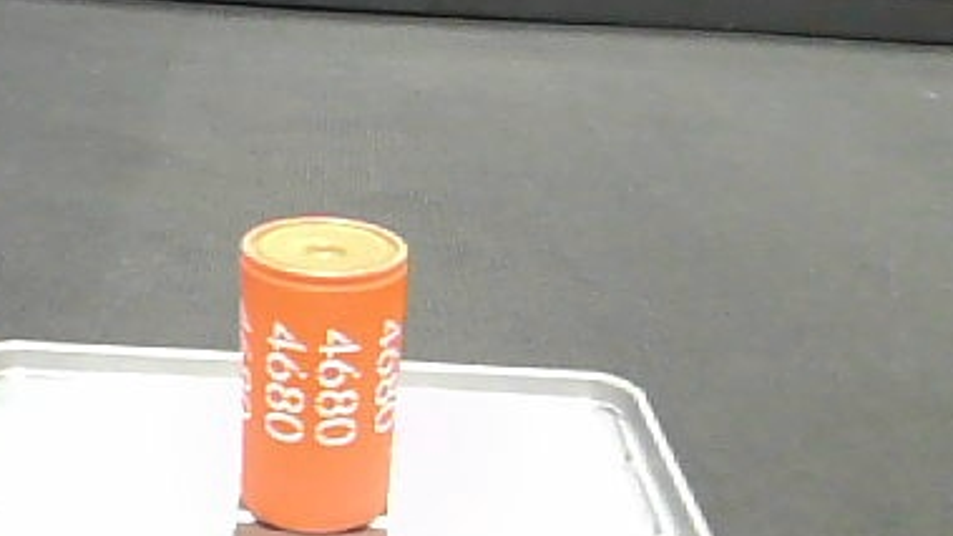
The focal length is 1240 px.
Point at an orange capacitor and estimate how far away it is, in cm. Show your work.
Pixel: (323, 278)
Opposite edges: (324, 217), (324, 532)
Span in the image = 532 − 217 = 315 px
Actual span ≈ 9.0 cm
Depth = focal length × actual span ÷ span in the image = 1240 × 9.0 ÷ 315 = 35.4 cm
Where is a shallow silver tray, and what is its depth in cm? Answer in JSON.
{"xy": [66, 471], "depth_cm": 38.6}
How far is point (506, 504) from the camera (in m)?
0.382
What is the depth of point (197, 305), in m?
0.506
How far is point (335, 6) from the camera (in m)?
1.008
